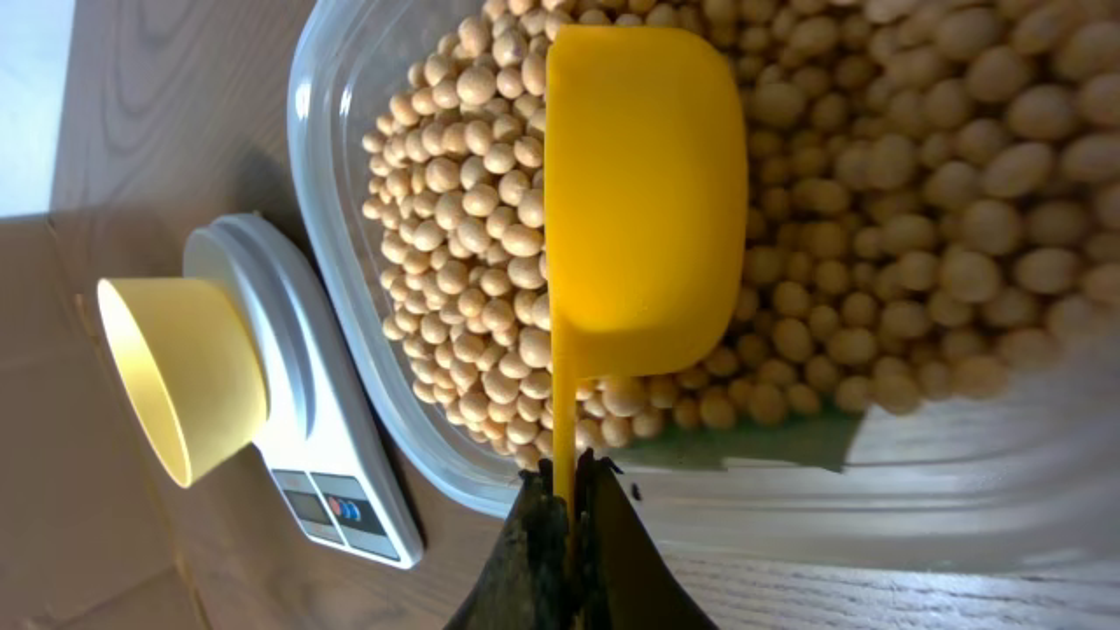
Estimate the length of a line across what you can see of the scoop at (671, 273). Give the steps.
Actual size ≈ 3.1 cm
Edges: (548, 273), (739, 273)
Apparent size = 739 - 548 = 191 px
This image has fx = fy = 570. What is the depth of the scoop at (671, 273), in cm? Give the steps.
Depth = focal length · actual size / apparent size = 570 · 3.1 / 191 = 9.3 cm
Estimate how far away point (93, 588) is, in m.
0.86
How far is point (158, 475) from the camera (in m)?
0.88
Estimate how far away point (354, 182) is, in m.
0.14
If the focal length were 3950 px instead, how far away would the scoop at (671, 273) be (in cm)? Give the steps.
Depth = focal length · actual size / apparent size = 3950 · 3.1 / 191 = 64.1 cm
